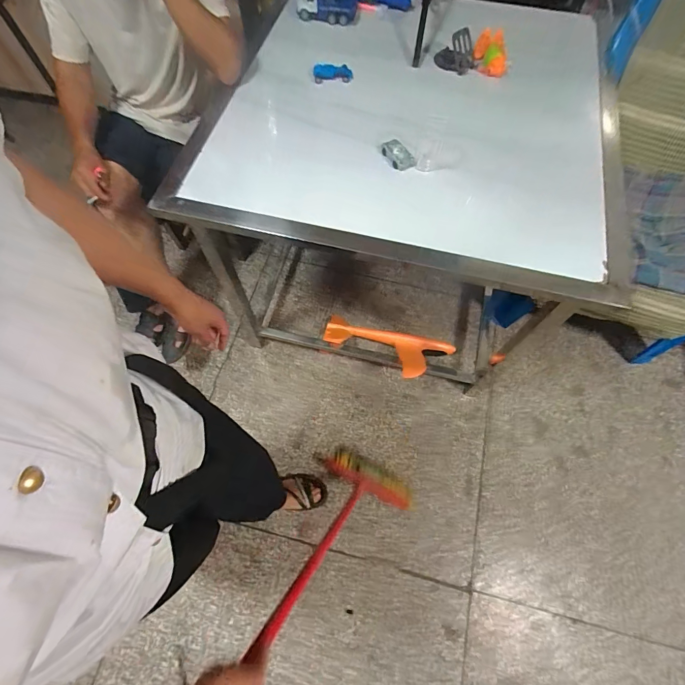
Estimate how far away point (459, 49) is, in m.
0.848
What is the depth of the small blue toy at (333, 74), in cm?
86.2
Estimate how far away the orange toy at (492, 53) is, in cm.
90.5
